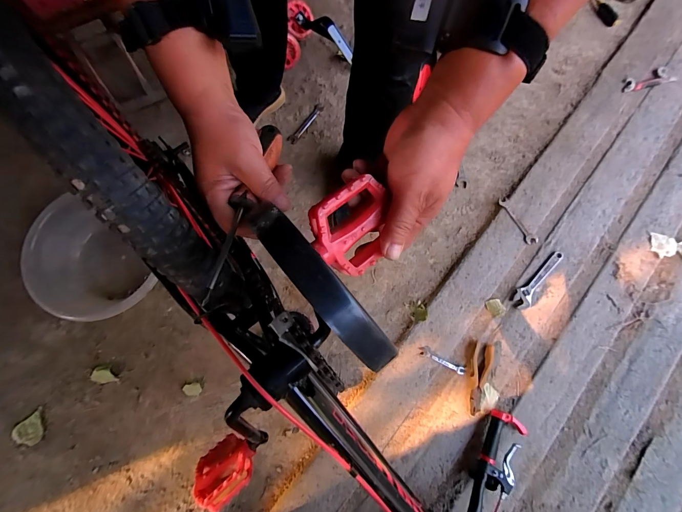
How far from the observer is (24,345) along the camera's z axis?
33.13 inches

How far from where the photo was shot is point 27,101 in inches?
9.09

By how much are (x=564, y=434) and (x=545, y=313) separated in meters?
0.283

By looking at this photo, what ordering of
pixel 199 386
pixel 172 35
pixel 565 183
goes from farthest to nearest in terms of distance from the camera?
1. pixel 565 183
2. pixel 199 386
3. pixel 172 35

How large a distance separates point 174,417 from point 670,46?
1854 millimetres

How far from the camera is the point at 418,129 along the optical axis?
0.254 m

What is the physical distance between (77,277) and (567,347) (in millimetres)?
1271

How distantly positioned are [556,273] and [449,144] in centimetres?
78.2

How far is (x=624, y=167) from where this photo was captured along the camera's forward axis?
3.058ft

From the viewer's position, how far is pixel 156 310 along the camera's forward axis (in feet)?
2.791

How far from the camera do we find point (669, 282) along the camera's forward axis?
2.773ft

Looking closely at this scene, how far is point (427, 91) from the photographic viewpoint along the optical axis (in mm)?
265

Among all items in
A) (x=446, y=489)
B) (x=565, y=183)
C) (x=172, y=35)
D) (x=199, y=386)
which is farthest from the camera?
(x=565, y=183)

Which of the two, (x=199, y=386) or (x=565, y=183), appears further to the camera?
(x=565, y=183)

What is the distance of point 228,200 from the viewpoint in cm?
30.3

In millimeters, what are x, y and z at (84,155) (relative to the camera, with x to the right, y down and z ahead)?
(-196, -77, 244)

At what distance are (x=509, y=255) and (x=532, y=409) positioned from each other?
1.266ft

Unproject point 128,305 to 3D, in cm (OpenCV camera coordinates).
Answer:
(-57.1, 13.4, 85.7)

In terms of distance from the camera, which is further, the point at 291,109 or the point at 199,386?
the point at 291,109

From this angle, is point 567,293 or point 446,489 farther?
point 567,293

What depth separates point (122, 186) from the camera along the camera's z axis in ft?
0.865

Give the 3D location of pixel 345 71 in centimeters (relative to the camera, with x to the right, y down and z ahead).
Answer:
(1.4, -57.8, 100.3)

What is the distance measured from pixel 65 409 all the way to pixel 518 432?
1.126m
